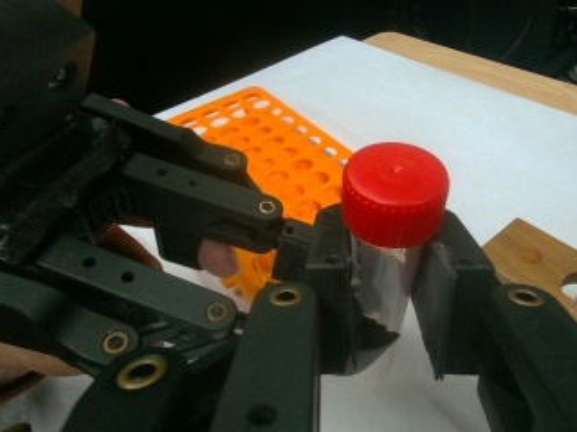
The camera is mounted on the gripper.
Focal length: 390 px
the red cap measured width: 0.020 meters.
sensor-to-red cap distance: 0.075 meters.
